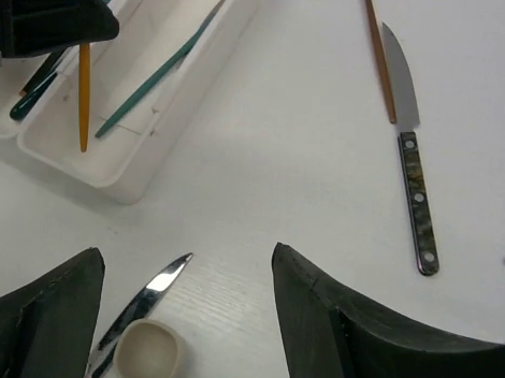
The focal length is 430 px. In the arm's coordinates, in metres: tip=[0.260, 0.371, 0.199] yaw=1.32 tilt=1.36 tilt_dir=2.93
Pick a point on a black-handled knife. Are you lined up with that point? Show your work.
Black-handled knife: pixel (399, 70)
Spot straight below the gripper: (240, 341)
Gap right in the picture: about 0.151 m
Gap up in the picture: about 0.217 m
Picture right, in the arm's axes = (cos(yaw), sin(yaw)) = (cos(1.32), sin(1.32)) = (0.248, 0.969)
Picture up, in the arm's axes = (-sin(yaw), cos(yaw)) = (-0.969, 0.248)
Move = gap right * picture right + gap up * picture up = 0.151 * (0.248, 0.969) + 0.217 * (-0.969, 0.248) = (-0.173, 0.200) m
Goal = tip + move = (0.260, 0.371) + (-0.173, 0.200) = (0.087, 0.571) m
Length of the move = sqrt((-0.173)^2 + 0.200^2) = 0.264 m
Lined up (within 0.02 m)? 0.264 >= 0.02, so no
